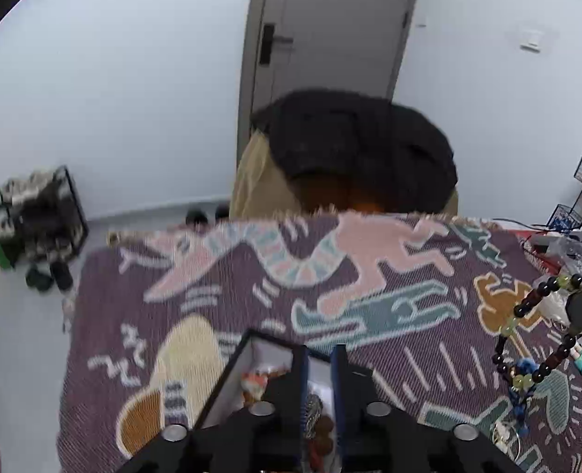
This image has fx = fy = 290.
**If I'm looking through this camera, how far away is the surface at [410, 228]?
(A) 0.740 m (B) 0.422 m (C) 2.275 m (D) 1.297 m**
B

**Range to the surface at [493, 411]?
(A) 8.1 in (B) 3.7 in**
A

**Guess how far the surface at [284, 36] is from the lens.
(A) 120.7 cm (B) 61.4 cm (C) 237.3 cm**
A

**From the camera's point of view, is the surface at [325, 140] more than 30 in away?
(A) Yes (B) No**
B

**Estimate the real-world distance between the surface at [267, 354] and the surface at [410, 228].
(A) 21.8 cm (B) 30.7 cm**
B

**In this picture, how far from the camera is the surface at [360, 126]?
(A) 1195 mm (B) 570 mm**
B

